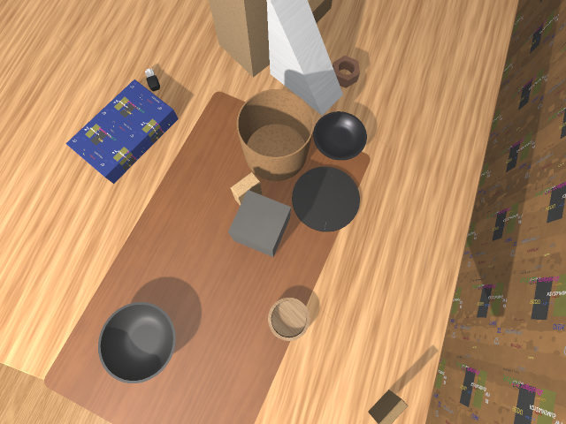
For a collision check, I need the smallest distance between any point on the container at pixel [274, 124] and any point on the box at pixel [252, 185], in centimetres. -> 1.3
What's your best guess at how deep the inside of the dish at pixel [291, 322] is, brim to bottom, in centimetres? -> 1.1
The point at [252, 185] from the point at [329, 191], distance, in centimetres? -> 11.7
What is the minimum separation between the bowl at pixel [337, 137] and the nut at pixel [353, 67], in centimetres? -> 5.3
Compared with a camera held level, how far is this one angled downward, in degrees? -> 75
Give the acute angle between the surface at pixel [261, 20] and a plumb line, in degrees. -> 0
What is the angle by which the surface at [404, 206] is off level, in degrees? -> 0
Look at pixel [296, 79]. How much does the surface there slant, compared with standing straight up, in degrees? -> 0
